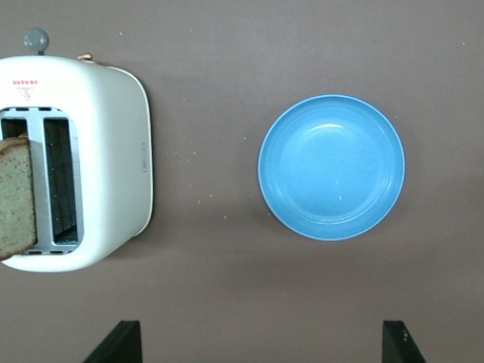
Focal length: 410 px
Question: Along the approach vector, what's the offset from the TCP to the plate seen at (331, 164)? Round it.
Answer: 41 cm along the approach axis.

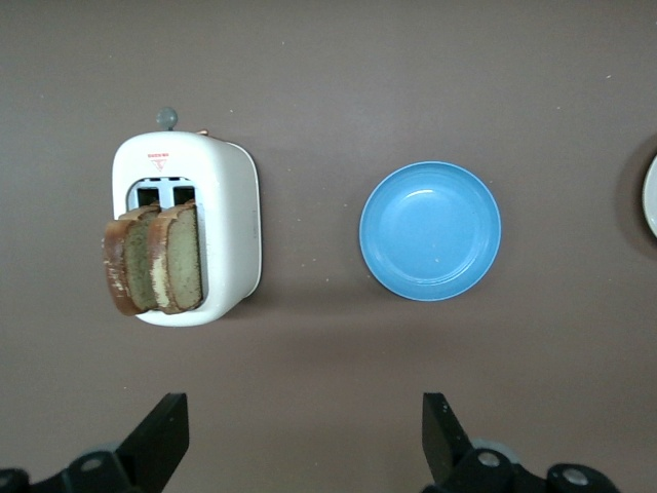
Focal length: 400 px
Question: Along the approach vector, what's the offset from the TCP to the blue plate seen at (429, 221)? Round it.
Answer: 42 cm along the approach axis.

